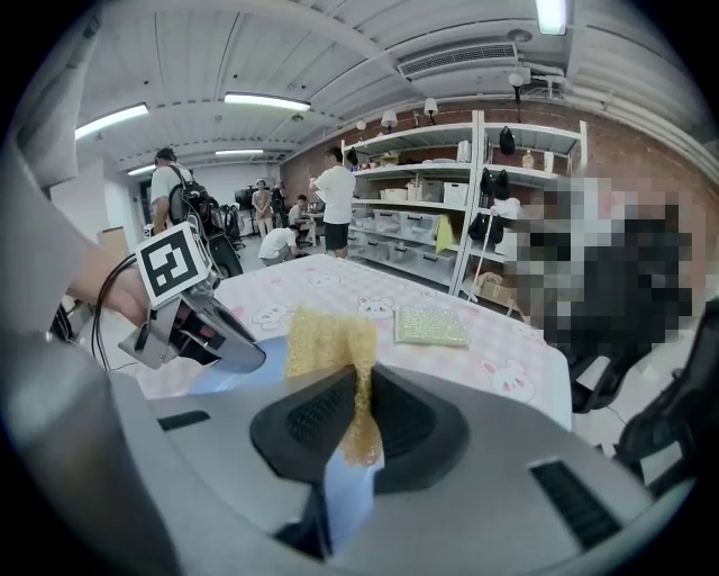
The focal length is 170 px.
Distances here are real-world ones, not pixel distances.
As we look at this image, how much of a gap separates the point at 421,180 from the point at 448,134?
62.6 centimetres

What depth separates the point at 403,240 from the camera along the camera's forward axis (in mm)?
2164

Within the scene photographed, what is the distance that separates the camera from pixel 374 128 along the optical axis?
233.8cm

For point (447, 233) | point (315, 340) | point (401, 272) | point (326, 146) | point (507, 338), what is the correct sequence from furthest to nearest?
point (326, 146), point (401, 272), point (447, 233), point (507, 338), point (315, 340)

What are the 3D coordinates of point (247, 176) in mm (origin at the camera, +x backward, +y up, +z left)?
(-4292, 3421, 3855)

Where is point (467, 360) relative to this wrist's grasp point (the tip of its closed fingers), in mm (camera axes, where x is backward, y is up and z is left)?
(-110, -66, -159)

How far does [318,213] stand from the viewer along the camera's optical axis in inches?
141.32

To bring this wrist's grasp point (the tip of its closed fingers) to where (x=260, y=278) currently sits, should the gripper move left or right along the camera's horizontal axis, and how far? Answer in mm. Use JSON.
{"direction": "left", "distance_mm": 315}

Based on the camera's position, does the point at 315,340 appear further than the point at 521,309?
No

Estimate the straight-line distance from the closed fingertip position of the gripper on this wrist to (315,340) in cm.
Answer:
3.0

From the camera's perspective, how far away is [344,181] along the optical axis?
1775mm

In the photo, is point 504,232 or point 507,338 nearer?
point 507,338

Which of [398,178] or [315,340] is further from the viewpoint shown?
[398,178]

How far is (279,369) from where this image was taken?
0.19m

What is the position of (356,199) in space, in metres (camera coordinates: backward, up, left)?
(-2.438, 1.252, 0.144)

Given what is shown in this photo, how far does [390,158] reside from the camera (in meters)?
1.86

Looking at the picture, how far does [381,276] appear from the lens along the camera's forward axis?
19.50 inches

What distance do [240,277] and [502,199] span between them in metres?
1.94

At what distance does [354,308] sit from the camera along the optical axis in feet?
1.10

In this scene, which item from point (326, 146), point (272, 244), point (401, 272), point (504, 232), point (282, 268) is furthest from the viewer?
point (326, 146)

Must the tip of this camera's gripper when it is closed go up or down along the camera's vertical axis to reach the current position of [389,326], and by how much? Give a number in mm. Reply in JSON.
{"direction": "down", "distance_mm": 28}

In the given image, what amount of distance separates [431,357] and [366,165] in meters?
2.66

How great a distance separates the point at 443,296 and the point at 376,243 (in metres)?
2.05

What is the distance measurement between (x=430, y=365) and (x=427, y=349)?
2.9cm

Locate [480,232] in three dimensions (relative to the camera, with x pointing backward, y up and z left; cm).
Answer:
(-141.0, 47.0, -109.9)

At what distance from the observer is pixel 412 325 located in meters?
0.27

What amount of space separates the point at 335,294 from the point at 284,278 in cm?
18.7
